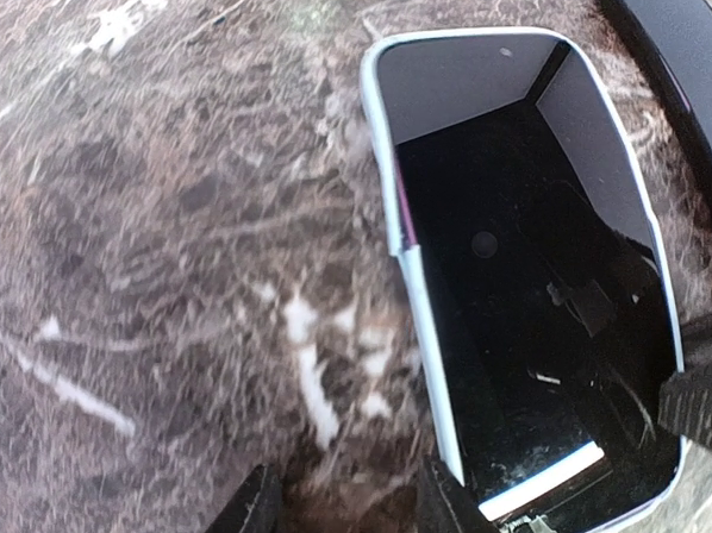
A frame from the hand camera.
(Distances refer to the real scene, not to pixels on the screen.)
Distance between the spot at [632, 96] and the spot at [230, 469] please
7.0 inches
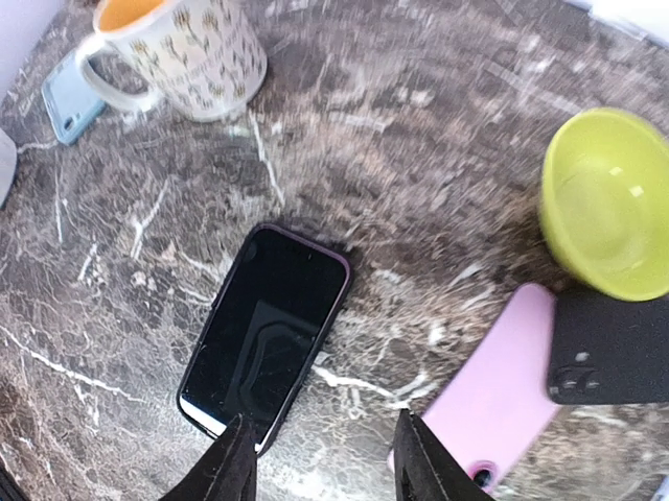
Distance between the spot at [485, 328] and the spot at [54, 112] please
19.8 inches
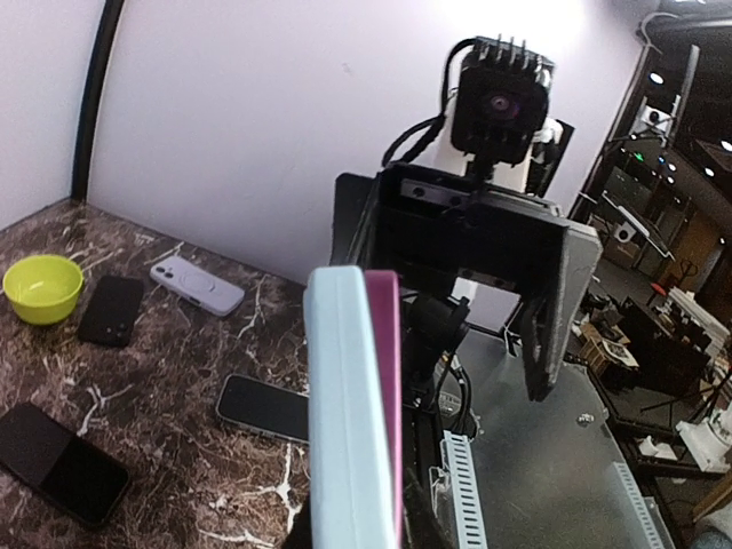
Distance between the spot at [603, 109] and the spot at [376, 45] please
17.5 inches
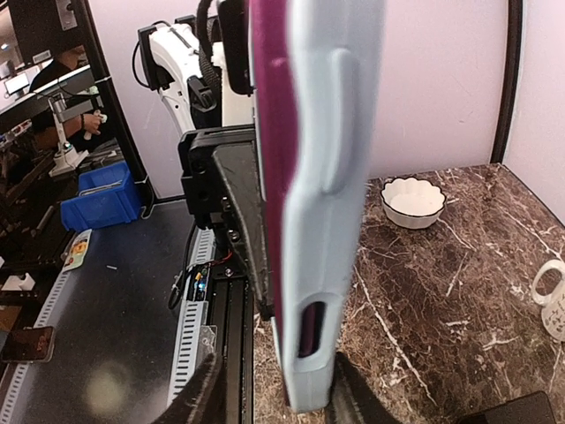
Distance between the spot at [478, 158] and the spot at [94, 397] please
42.6 inches
